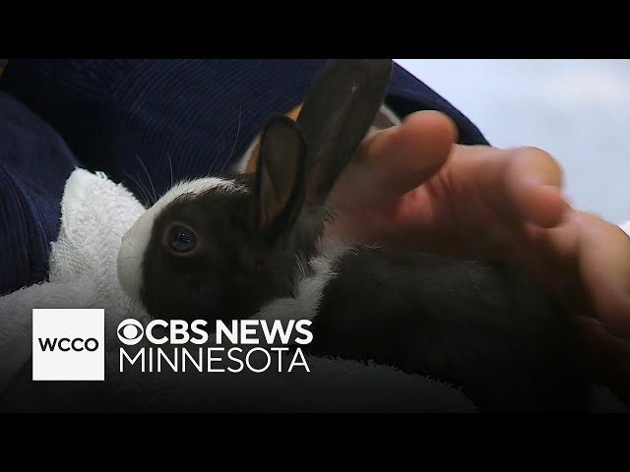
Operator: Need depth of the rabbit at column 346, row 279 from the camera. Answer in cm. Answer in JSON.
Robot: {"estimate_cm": 40.6}
